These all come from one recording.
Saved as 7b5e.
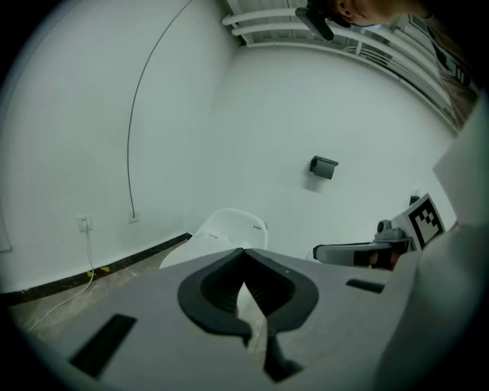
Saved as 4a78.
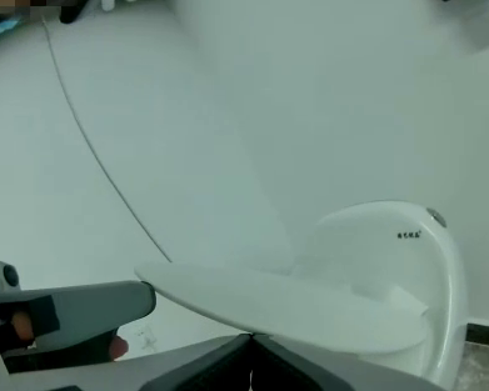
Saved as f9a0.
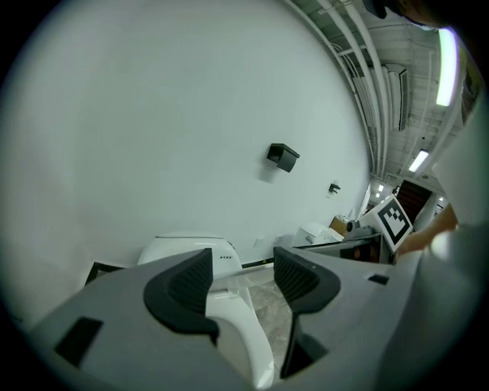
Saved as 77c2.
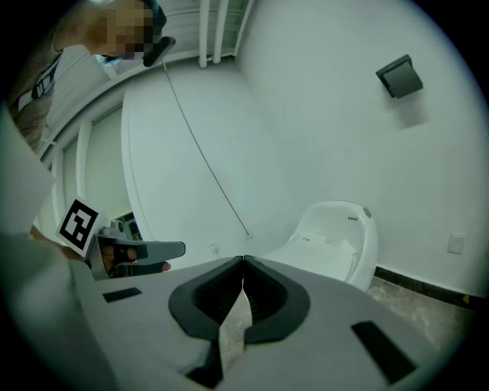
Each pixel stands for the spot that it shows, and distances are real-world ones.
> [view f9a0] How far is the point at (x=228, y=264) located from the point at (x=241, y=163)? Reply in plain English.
About 19.6 in.
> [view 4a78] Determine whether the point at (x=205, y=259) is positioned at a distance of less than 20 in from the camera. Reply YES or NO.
NO
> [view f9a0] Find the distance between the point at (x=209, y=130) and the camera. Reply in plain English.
It's roughly 19.3 in from the lens.
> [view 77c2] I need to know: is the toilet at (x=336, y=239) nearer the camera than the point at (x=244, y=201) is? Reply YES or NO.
YES
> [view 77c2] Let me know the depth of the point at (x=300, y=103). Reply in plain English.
26.5 in.
